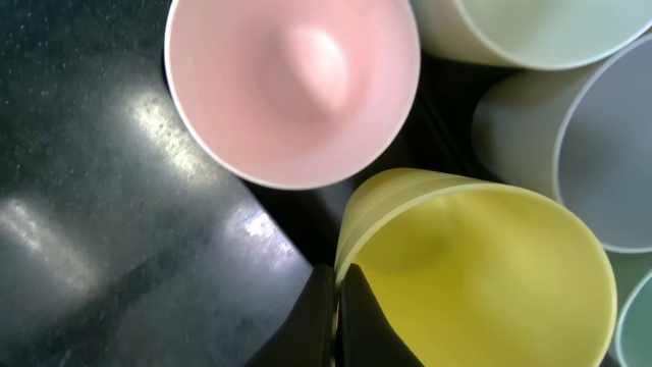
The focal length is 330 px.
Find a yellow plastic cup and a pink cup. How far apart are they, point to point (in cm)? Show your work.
Yellow plastic cup: at (483, 261), depth ~ 14.5 cm
Pink cup: at (292, 70), depth ~ 17.3 cm
Gap in the image plane ~ 12.8 cm
Depth gap = 17.3 - 14.5 = 2.8 cm
Total distance = sqrt(gap in the image plane**2 + depth gap**2) = sqrt(12.8**2 + 2.8**2) = 13.1 cm
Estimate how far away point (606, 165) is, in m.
0.146
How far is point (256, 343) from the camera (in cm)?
22.6
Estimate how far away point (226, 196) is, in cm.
19.8
